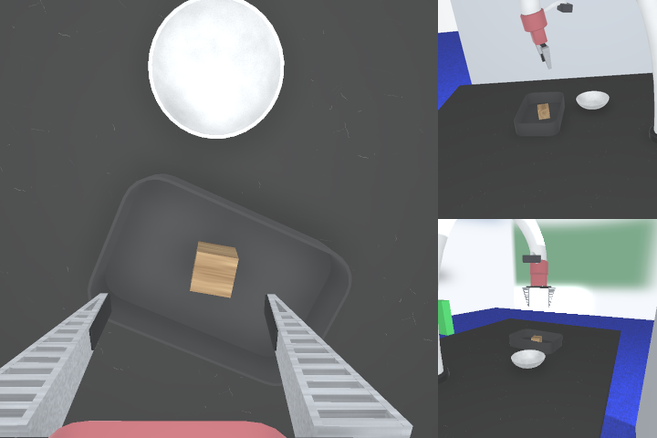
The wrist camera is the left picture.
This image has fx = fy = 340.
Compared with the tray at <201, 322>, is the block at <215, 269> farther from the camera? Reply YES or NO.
NO
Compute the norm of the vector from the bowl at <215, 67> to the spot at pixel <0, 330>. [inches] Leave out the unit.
14.1
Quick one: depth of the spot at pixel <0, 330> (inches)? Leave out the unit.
14.4
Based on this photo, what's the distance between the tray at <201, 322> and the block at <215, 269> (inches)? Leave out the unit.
3.3
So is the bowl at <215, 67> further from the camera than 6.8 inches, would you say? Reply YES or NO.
YES
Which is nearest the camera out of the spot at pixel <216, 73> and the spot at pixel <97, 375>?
spot at pixel <216, 73>
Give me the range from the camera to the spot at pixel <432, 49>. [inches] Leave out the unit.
12.9
